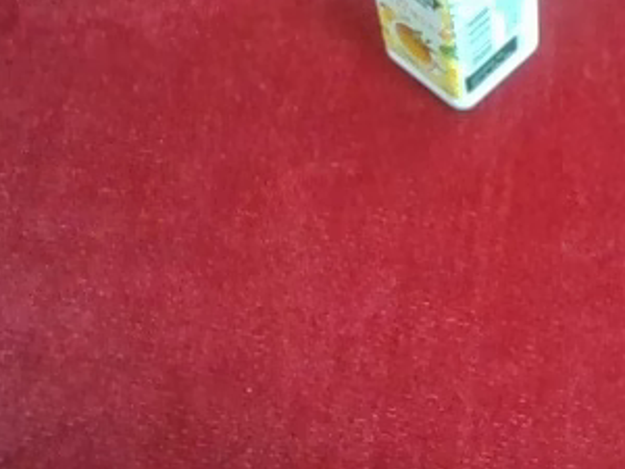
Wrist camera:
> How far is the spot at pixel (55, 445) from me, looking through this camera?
~39.6 cm
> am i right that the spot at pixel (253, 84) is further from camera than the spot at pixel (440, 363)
yes
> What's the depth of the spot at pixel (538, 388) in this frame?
~37.8 cm
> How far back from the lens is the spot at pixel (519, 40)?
~42.0 cm
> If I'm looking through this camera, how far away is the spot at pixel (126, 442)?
~39.2 cm
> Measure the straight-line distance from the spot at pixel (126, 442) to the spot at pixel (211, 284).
~5.5 cm
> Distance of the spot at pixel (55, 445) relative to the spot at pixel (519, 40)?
~19.4 cm
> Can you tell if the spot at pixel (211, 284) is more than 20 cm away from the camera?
yes
